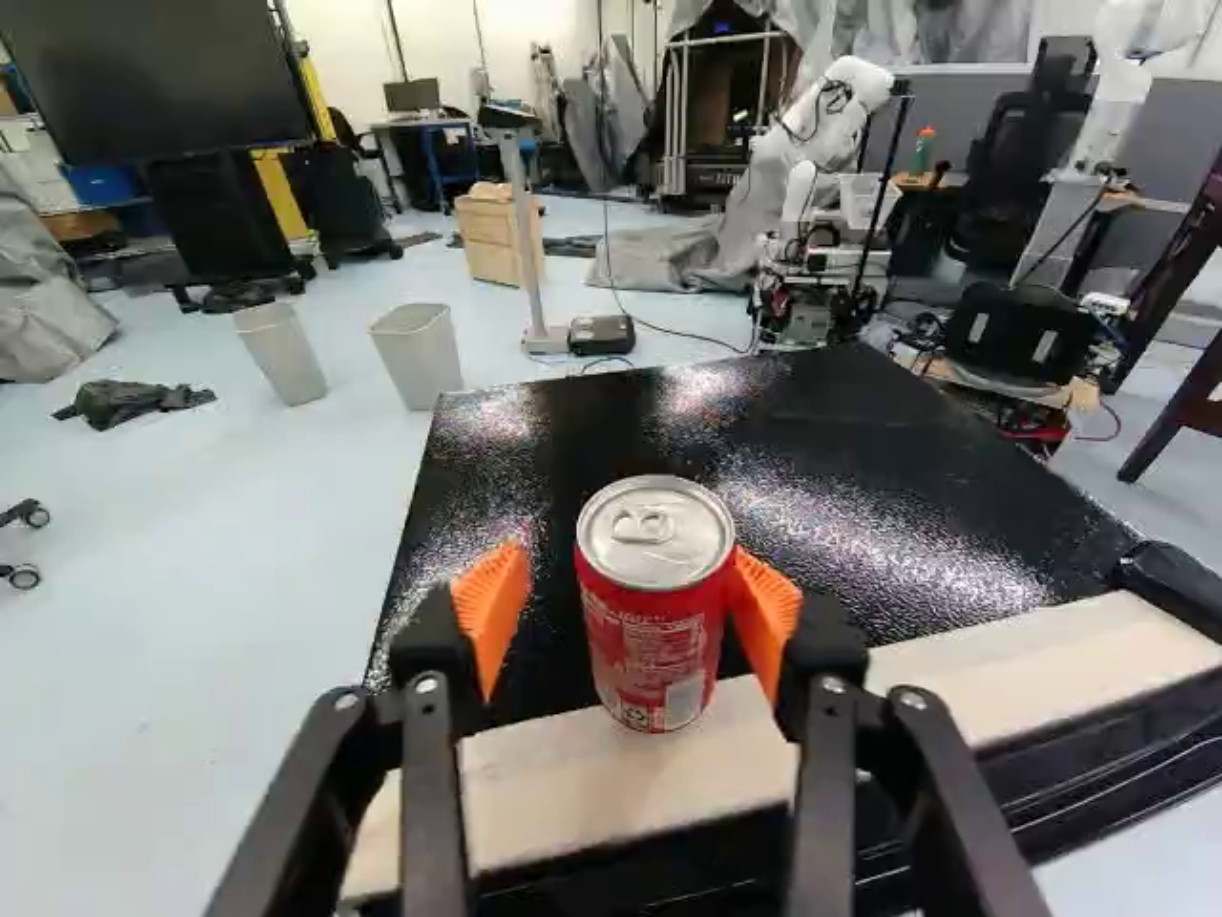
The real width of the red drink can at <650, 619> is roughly 5.2 centimetres.
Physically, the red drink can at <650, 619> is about 11.1 centimetres in length.
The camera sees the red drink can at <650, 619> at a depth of 15.2 centimetres.
